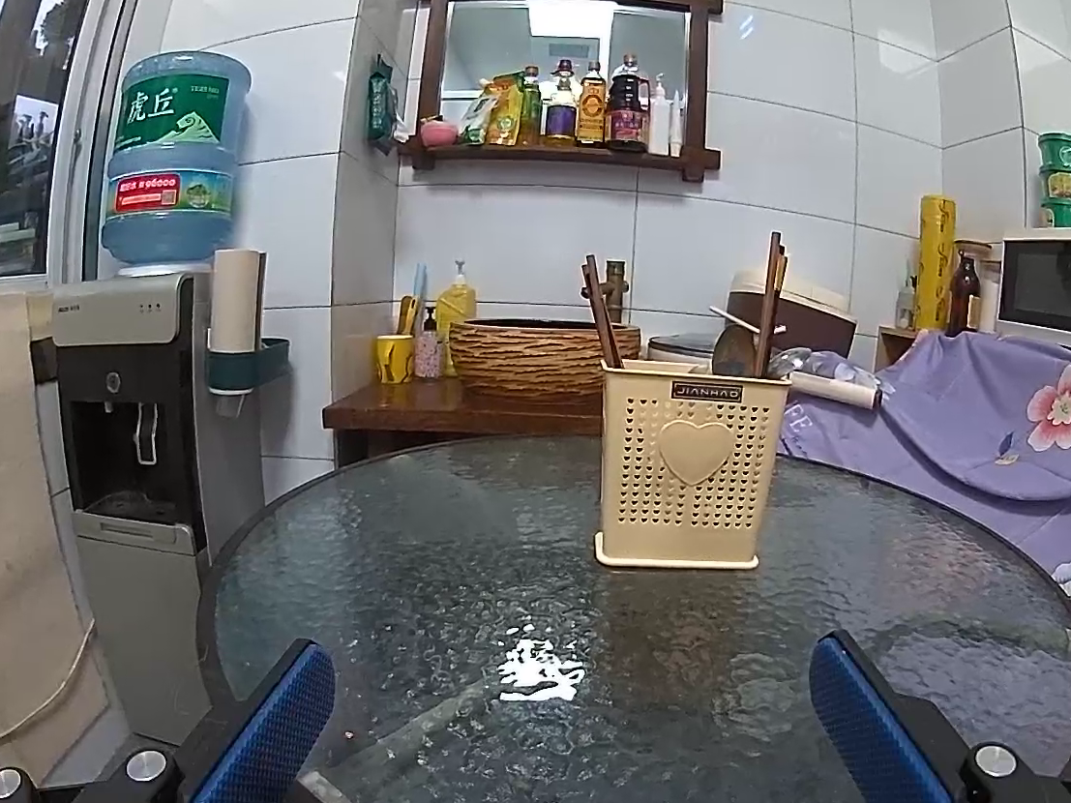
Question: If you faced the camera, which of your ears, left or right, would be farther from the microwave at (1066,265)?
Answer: Right.

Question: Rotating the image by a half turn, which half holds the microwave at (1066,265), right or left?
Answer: Left.

